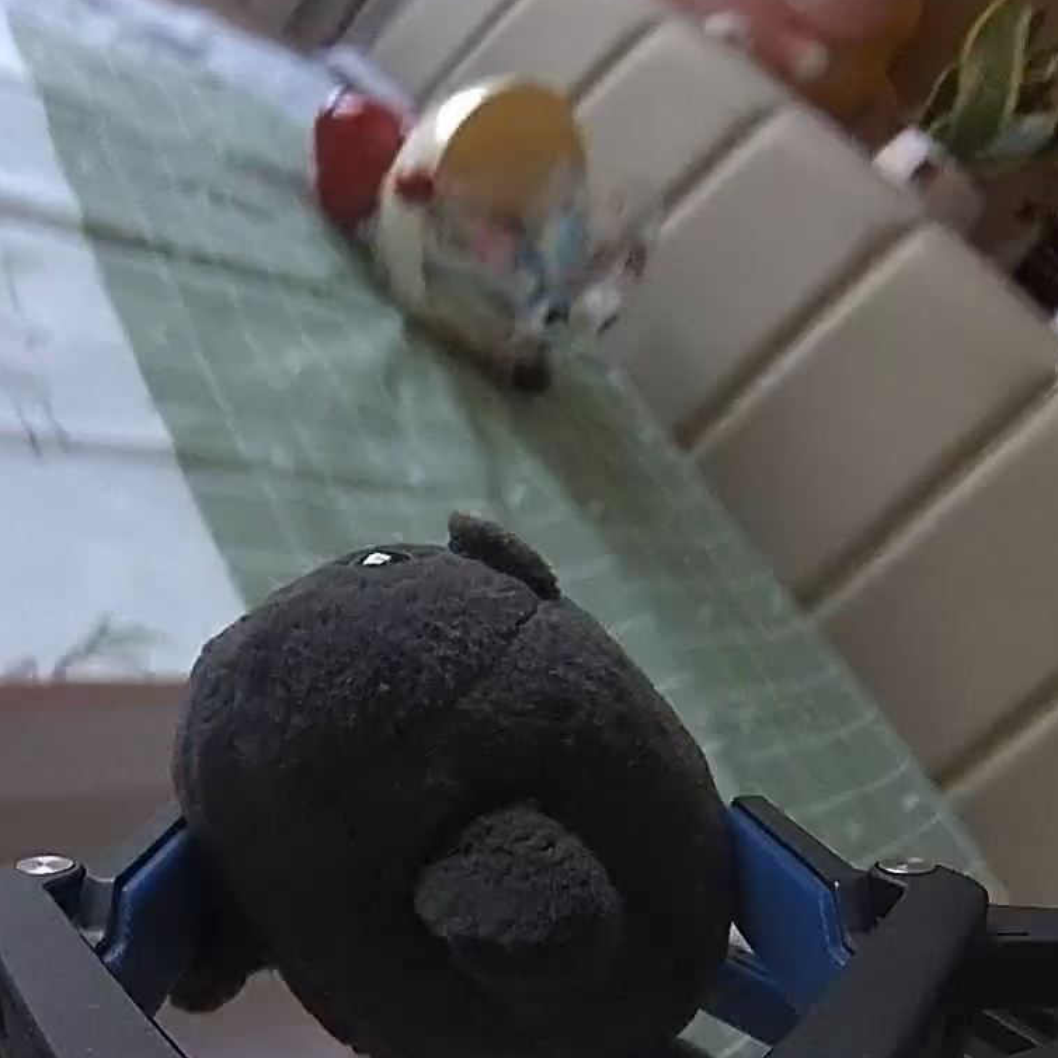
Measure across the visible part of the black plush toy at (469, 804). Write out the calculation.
True span ~ 6.1 cm
Endpoints: (183, 807), (720, 803)
Span in pixels = sqrt((720 - 183)**2 + (807 - 803)**2) = 537 px
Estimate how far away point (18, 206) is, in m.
0.560
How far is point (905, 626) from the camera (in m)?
0.799
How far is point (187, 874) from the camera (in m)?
0.110
